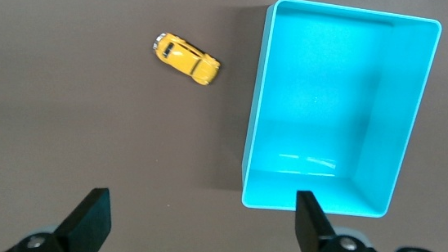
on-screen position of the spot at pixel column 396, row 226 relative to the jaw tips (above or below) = below
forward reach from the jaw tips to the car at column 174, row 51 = 13.5 inches
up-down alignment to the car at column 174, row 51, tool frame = 2.7 inches up
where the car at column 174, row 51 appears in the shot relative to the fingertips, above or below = above
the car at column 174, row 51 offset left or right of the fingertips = 2.7 inches left
